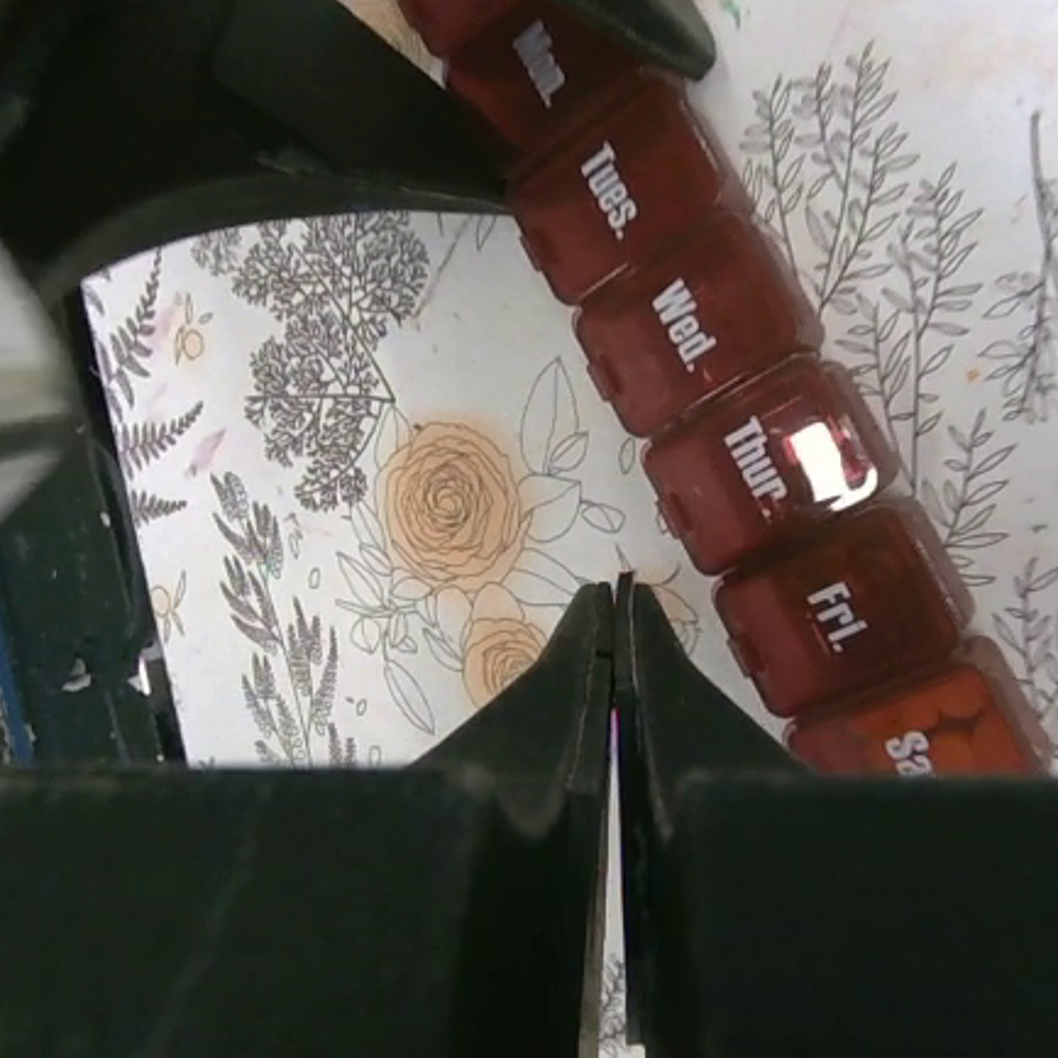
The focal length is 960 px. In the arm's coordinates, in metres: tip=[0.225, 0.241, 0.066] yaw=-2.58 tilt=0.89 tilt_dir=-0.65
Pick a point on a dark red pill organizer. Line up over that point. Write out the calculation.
Dark red pill organizer: at (846, 607)
Spot straight below the gripper: (686, 577)
Error right in the picture ≈ 0.030 m
Error up in the picture ≈ -0.003 m
Picture right, in the arm's axes = (cos(yaw), sin(yaw)) = (cos(-2.58), sin(-2.58)) = (-0.846, -0.533)
Picture up, in the arm's axes = (-sin(yaw), cos(yaw)) = (0.533, -0.846)
Move = error right × picture right + error up × picture up = 0.030 × (-0.846, -0.533) + (-0.003) × (0.533, -0.846) = (-0.027, -0.013) m
Target = tip + move = (0.225, 0.241) + (-0.027, -0.013) = (0.198, 0.228) m
Distance to move = √((-0.027)² + (-0.013)²) = 0.030 m
Lined up before the move (within 0.02 m)? 0.030 ≥ 0.02, so no
